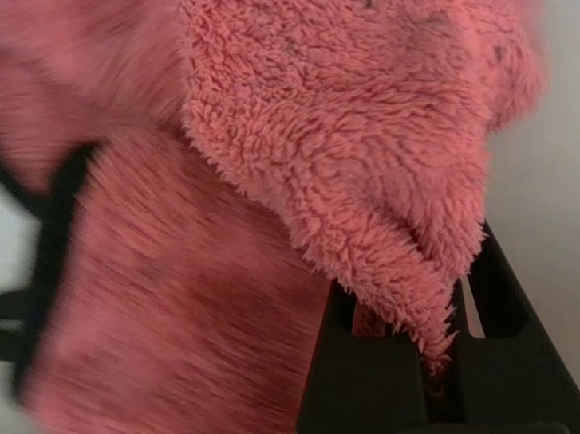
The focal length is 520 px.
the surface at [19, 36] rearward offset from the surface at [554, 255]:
3.1cm
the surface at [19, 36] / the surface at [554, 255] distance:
16.6cm
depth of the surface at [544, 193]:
13.1cm
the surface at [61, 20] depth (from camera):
15.9cm
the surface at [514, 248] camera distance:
13.4cm
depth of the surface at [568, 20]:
12.7cm
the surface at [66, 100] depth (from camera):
16.3cm
